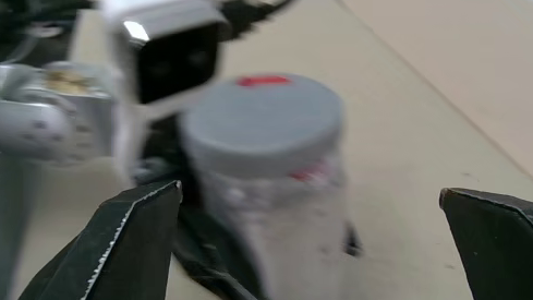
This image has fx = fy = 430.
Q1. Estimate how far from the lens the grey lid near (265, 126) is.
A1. 13.2cm.

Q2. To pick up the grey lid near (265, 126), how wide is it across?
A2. 5.1cm.

